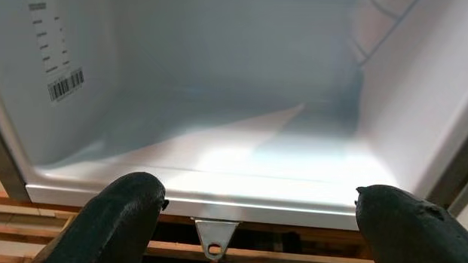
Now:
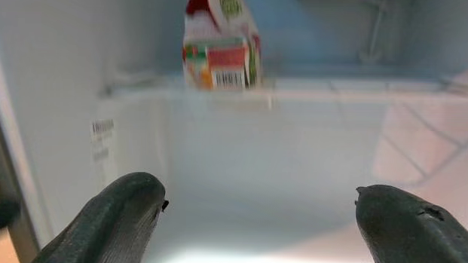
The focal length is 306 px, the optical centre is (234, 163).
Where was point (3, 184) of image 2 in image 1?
out of view
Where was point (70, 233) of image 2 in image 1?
on the gripper
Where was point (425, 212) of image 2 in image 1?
on the gripper
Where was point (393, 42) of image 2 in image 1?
out of view
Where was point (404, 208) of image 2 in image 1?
on the gripper
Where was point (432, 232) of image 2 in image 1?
on the gripper
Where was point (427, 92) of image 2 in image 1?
out of view
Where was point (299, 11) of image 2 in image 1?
out of view
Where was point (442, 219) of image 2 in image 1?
on the gripper
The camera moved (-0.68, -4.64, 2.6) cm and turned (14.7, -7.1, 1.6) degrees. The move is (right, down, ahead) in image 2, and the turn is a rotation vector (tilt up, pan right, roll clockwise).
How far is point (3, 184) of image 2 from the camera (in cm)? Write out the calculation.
Same point in image 1: out of view, so can't triangulate
Depth ≈ 23.8 cm
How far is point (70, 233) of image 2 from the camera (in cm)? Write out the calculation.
Same point in image 1: it moves with the camera, so can't triangulate
Depth ≈ 6.4 cm
